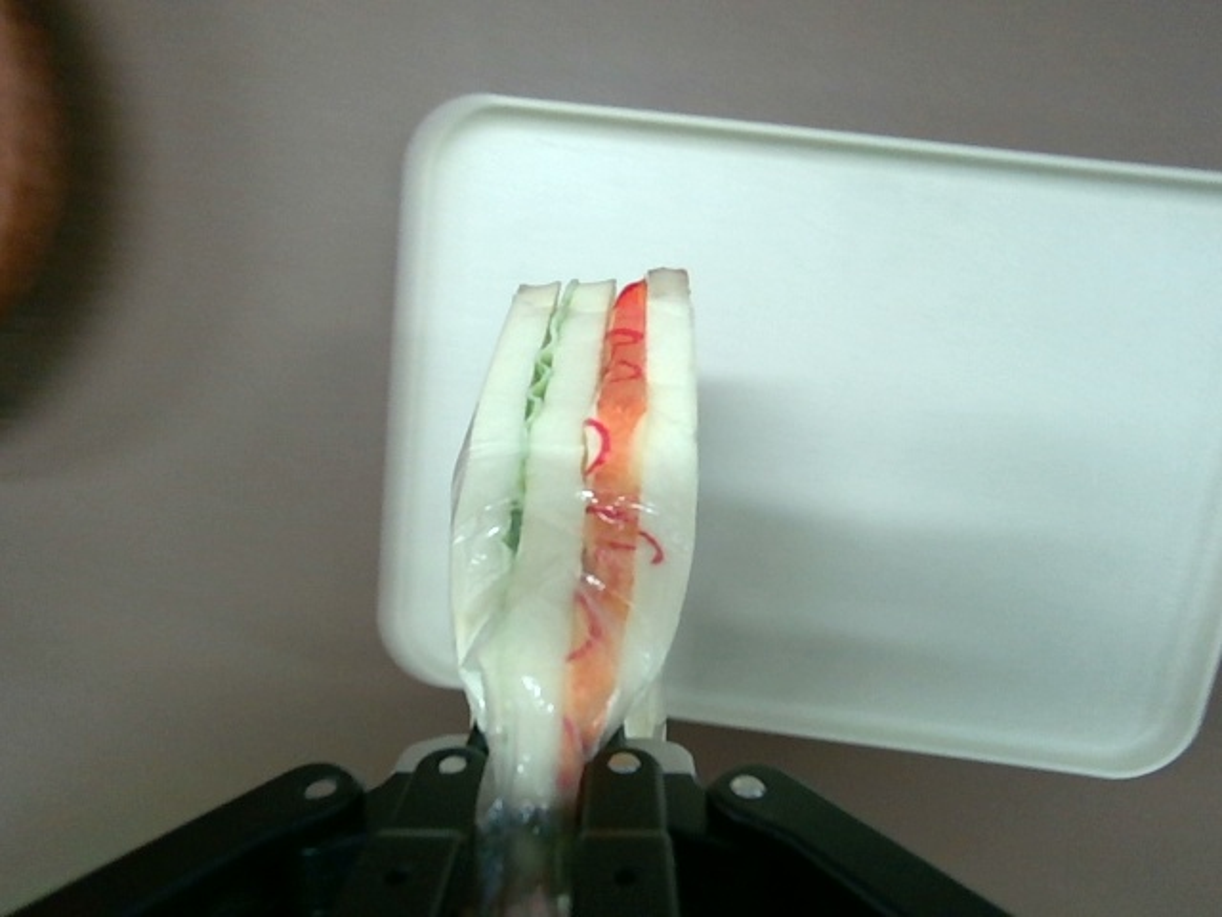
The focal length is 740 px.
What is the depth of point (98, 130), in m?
0.32
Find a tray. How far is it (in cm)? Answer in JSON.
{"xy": [919, 419], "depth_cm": 32.6}
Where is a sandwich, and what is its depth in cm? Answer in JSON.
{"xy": [573, 554], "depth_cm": 13.8}
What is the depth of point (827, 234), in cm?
31.4
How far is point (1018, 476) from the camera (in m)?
0.33
